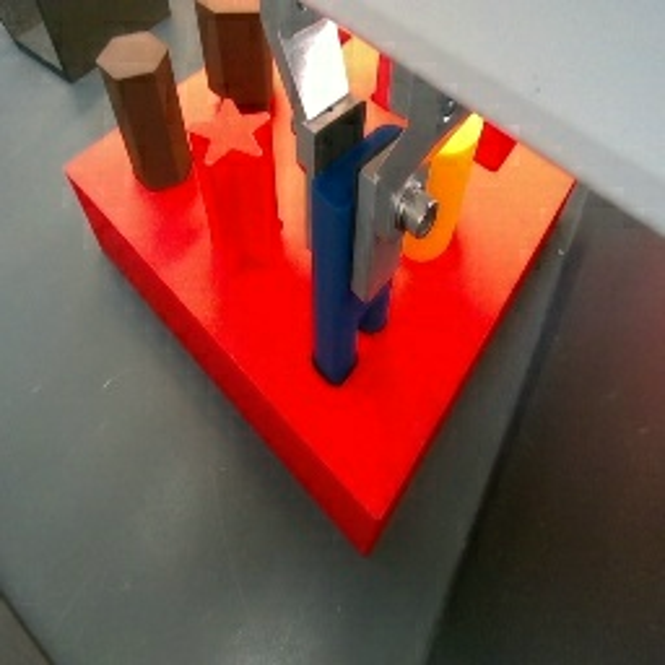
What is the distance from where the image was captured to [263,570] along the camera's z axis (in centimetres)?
19.0

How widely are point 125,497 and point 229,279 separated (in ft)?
0.320

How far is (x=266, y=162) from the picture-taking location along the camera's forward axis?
7.02 inches

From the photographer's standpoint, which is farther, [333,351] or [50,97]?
[50,97]

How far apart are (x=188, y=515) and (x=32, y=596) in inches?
2.78

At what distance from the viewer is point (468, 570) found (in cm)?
18.4

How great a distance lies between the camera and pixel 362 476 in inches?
6.25

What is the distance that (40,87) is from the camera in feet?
1.167

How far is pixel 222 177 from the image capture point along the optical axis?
0.549 feet

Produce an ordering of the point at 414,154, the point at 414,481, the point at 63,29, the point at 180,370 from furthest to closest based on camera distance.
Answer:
1. the point at 63,29
2. the point at 180,370
3. the point at 414,481
4. the point at 414,154

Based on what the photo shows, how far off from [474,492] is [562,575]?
2.86 inches

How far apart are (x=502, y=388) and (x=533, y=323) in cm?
4.5

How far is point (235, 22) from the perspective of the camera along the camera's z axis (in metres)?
0.217

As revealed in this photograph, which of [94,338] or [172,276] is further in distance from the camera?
[94,338]

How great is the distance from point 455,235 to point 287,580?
0.155 metres

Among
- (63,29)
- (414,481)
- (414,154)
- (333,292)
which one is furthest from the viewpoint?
(63,29)

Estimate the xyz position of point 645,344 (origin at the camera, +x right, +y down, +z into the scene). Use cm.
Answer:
(12.7, 0.3, 15.9)

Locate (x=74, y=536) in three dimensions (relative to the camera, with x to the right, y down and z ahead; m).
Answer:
(-0.121, 0.073, 0.194)

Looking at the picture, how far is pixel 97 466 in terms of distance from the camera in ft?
0.687

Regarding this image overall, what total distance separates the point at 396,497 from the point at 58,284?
0.235 metres

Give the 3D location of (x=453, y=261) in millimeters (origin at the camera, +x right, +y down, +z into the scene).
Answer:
(66, -29, 208)

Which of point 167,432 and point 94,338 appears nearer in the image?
point 167,432

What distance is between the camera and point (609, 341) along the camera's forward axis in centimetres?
18.3
